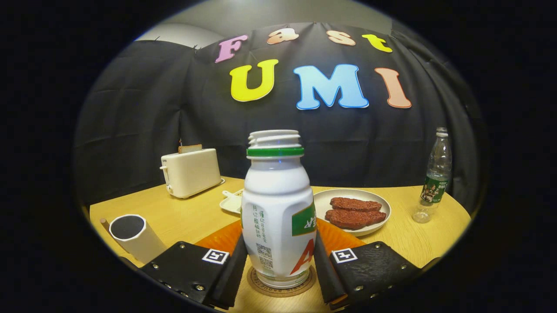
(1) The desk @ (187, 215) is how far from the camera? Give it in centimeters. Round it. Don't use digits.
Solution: Twenty-seven centimetres.
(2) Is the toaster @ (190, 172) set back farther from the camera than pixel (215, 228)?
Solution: Yes.
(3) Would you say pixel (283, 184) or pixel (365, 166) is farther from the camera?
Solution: Pixel (365, 166).
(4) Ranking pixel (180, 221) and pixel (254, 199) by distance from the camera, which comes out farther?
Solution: Pixel (180, 221).
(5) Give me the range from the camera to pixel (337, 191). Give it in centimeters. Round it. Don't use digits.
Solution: Thirty-five centimetres.
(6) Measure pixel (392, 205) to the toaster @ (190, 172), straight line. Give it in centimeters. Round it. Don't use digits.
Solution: Sixty-one centimetres.
